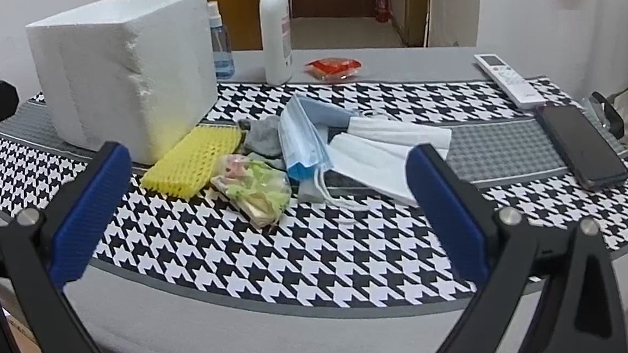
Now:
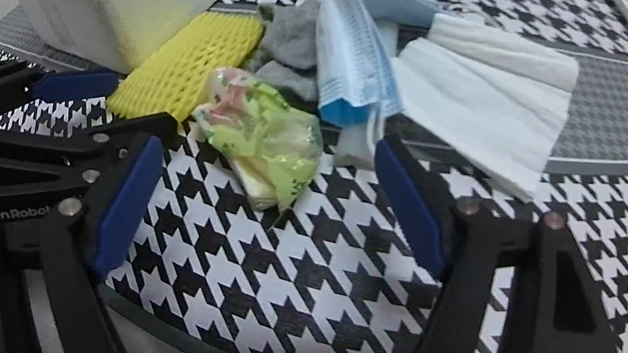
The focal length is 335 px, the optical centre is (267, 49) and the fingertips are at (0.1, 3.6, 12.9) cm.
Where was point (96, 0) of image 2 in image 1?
[138, 112]
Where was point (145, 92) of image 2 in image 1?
[174, 171]
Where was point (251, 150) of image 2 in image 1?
[254, 191]
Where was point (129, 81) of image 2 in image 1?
[158, 166]
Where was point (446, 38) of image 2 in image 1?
[359, 131]
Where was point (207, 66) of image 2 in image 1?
[213, 156]
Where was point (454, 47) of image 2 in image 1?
[364, 135]
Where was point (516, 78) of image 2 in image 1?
[405, 147]
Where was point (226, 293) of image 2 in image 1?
[249, 271]
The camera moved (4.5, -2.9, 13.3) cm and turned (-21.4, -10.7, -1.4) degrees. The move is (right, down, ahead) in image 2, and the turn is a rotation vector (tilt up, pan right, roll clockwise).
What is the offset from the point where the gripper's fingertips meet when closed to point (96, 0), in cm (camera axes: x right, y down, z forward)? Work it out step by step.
Same point in image 1: (138, 112)
Lens distortion: too large to triangulate
Estimated depth ≈ 19.5 cm
Right of the camera ≈ -11.1 cm
Down from the camera ≈ -3.2 cm
Offset = (right, down, depth) - fingertips = (-11.1, -3.2, 19.5) - (0.1, 3.6, 12.9) = (-11.2, -6.8, 6.6) cm
Between the fingers? no
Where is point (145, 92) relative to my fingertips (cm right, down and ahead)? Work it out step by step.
Same point in image 1: (174, 171)
Lens distortion: small
With the camera's turn undone = (174, 171) rotated by (21.4, 10.7, 1.4) degrees = (242, 38)
Shift in x = 242 - 145 = 97 px
Pixels from centre = 242 - 267 = -25 px
Depth = (focal length * move right - pixels from centre * move ahead) / shift = (335 * 4.5 - (-25) * 13.3) / 97 = (1507.5 - (-332.5)) / 97 = 1840 / 97 = 19.0 cm
Right of the camera ≈ -7.4 cm
Down from the camera ≈ 2.6 cm
Offset = (right, down, depth) - fingertips = (-7.4, 2.6, 19.0) - (0.1, 3.6, 12.9) = (-7.5, -1.0, 6.1) cm
Between the fingers? no
